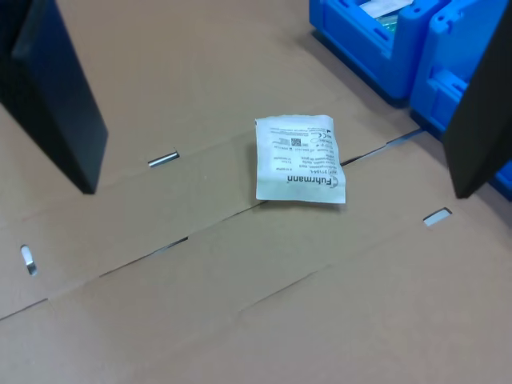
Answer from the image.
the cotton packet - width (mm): 69
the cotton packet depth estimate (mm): 400
